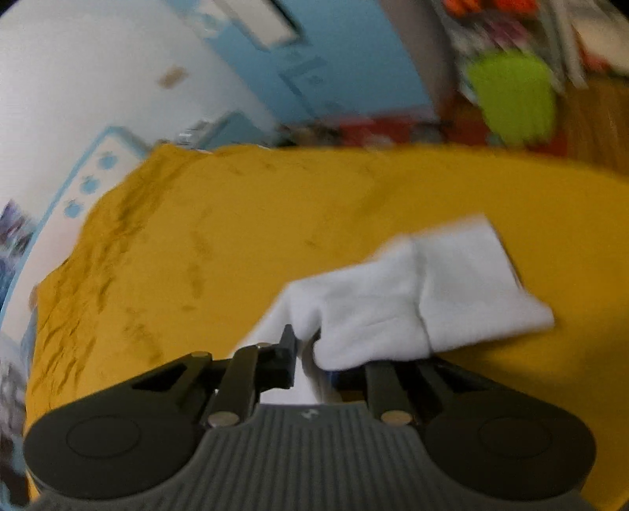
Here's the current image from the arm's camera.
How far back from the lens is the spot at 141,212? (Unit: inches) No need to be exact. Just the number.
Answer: 36
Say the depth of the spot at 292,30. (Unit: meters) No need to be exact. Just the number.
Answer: 0.92
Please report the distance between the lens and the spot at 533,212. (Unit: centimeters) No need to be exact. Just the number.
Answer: 16
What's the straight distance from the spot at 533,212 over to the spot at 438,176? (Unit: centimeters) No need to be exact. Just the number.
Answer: 9
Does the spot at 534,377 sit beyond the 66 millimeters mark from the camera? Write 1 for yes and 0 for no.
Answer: 1
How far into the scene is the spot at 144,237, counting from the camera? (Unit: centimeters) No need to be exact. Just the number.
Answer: 69
